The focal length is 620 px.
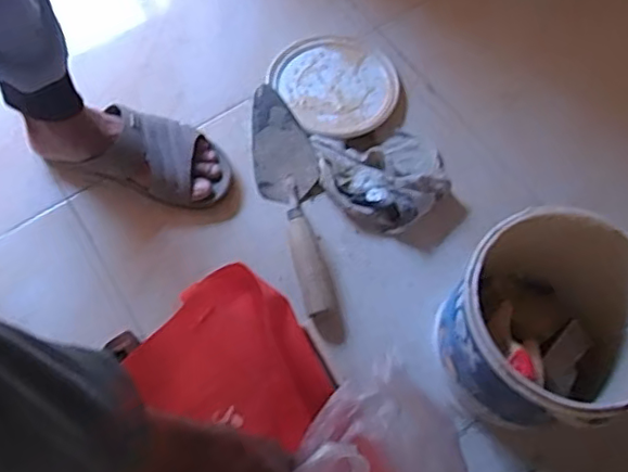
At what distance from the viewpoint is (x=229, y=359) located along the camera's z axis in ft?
1.814

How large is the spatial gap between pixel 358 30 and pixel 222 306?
51.0 cm

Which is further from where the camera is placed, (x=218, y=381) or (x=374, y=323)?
(x=374, y=323)

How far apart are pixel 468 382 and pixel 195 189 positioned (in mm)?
386

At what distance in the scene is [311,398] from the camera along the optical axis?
0.512 meters

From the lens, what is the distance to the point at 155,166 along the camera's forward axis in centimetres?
75.0

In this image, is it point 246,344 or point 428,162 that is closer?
point 246,344

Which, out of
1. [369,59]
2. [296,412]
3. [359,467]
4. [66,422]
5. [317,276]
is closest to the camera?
[66,422]

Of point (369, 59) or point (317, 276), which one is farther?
point (369, 59)

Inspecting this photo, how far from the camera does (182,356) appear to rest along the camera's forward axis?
57.2cm

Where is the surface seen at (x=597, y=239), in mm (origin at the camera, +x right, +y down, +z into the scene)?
(268, 2, 597)

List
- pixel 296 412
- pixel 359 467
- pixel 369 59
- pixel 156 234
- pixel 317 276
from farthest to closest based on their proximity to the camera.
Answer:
pixel 369 59 → pixel 156 234 → pixel 317 276 → pixel 296 412 → pixel 359 467

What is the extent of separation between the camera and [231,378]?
0.546 m

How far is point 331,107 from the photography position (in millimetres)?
831

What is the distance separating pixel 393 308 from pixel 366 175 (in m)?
0.166

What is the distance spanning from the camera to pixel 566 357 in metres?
0.686

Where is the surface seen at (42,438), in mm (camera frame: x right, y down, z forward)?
(-120, 89, 272)

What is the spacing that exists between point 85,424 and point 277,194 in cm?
51.9

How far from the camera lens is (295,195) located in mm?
779

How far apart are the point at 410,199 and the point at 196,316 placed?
1.003 feet

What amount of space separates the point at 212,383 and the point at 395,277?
0.925 ft

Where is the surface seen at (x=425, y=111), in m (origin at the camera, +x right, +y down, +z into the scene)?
(0.152, -0.172, 0.843)

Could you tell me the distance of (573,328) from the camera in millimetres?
702
